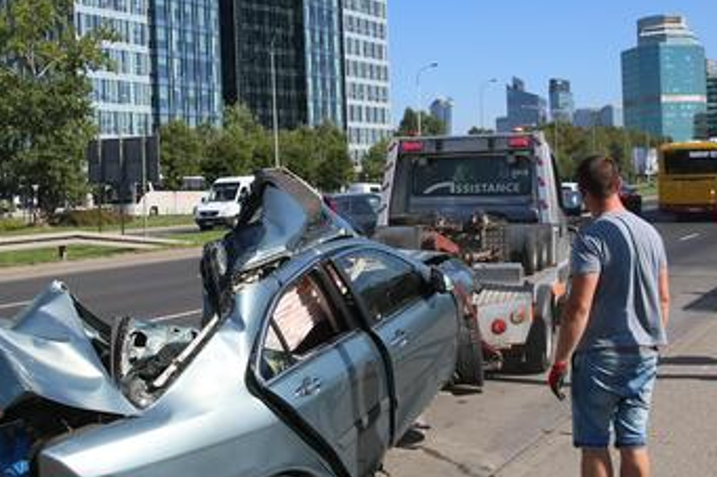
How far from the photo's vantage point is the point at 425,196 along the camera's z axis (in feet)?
37.1

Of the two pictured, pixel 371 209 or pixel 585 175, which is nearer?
pixel 585 175

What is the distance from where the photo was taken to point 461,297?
22.8 ft

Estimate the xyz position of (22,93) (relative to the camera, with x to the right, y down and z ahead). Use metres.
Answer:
(-15.34, -6.62, 46.13)

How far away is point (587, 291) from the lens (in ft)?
14.8

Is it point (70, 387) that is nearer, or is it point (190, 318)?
point (70, 387)

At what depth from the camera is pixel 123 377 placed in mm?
4640

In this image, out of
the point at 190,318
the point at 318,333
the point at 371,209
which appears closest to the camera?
the point at 318,333

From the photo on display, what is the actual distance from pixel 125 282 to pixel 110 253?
35.4ft

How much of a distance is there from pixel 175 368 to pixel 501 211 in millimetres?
7102

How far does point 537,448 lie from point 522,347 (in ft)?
10.1

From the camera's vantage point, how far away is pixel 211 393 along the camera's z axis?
423cm

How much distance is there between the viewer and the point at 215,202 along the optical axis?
47.3 meters

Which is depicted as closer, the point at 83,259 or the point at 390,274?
the point at 390,274

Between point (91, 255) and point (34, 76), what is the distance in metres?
20.1

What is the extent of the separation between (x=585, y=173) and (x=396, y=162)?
6.66m

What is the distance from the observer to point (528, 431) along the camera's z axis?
7.69 meters

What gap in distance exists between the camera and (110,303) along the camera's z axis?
55.3 ft

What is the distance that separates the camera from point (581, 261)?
179 inches

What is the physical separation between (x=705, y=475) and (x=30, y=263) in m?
23.5

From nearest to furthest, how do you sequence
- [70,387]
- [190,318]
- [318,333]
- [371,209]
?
1. [70,387]
2. [318,333]
3. [190,318]
4. [371,209]

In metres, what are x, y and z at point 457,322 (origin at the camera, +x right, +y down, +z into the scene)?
(0.63, 0.53, 6.45)

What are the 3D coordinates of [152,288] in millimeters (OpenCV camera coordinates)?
(-3891, 951, 19157)
